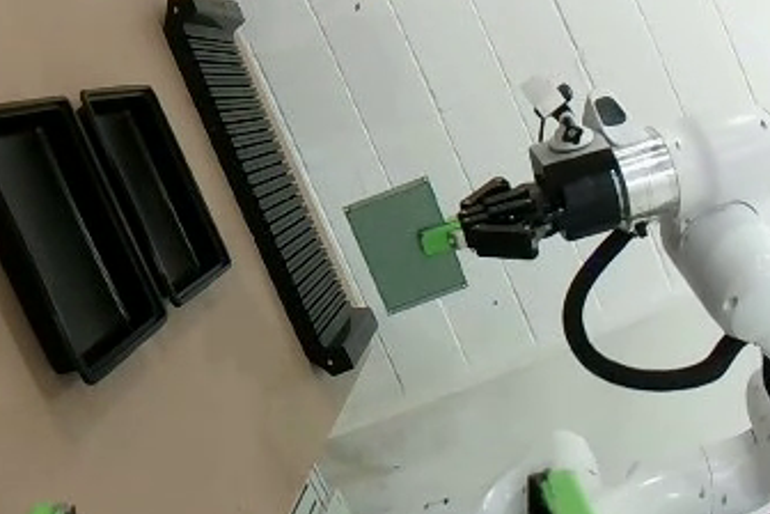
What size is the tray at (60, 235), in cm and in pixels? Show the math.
Real span ≈ 18.8 cm
Opposite edges: (1, 106), (118, 360)
Span in the image = √((118 − 1)² + (360 − 106)²) = 280 px
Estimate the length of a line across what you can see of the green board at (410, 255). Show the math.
Real span ≈ 10.8 cm
Opposite edges: (386, 191), (427, 301)
Span in the image = √((427 − 386)² + (301 − 191)²) = 117 px
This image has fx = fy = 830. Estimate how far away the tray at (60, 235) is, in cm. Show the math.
Distance = focal length × real span / span in the image = 830 × 18.8 / 280 = 55.7 cm
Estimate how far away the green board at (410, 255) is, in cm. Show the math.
Distance = focal length × real span / span in the image = 830 × 10.8 / 117 = 76.6 cm
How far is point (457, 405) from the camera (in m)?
2.178
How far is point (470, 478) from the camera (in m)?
2.178
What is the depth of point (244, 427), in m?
0.729
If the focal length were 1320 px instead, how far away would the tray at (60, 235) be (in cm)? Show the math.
Distance = focal length × real span / span in the image = 1320 × 18.8 / 280 = 88.6 cm
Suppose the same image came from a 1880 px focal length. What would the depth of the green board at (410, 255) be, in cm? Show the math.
Distance = focal length × real span / span in the image = 1880 × 10.8 / 117 = 173.5 cm
